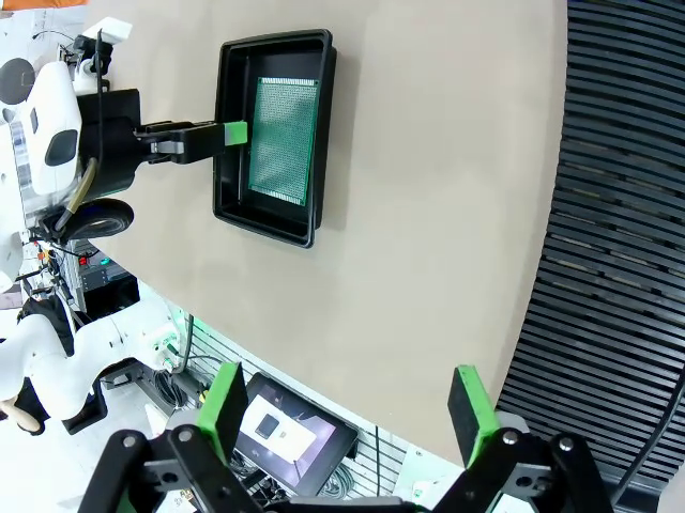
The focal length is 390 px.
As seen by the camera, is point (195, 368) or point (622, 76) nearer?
point (622, 76)

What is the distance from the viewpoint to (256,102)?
363 mm

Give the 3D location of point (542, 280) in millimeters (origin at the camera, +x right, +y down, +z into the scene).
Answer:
(137, 9, 237)

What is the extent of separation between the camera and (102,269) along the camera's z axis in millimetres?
1741

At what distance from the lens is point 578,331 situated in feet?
0.74

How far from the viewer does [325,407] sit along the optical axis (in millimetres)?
651

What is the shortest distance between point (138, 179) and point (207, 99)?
0.761ft

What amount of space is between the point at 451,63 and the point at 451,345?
22.7cm

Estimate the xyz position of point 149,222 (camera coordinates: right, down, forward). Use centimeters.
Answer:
(-31.3, -7.2, 56.6)

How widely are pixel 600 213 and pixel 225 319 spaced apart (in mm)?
454

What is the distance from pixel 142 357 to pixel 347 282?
2.341 ft

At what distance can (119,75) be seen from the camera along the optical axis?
1.734 feet

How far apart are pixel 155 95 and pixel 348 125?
0.34 metres

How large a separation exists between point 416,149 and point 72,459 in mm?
3258

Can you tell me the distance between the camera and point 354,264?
35.0cm

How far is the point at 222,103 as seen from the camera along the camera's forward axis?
352mm

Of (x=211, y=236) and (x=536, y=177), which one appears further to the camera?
(x=211, y=236)

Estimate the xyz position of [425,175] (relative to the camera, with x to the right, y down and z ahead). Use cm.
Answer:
(6.5, -7.1, 28.5)

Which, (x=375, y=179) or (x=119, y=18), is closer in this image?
(x=375, y=179)

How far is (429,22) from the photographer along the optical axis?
0.798ft

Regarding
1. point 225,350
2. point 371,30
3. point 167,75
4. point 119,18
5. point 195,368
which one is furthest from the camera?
point 195,368

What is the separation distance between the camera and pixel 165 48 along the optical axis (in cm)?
43.4

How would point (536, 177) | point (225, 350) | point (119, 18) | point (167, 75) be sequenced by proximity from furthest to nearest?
point (225, 350) → point (119, 18) → point (167, 75) → point (536, 177)
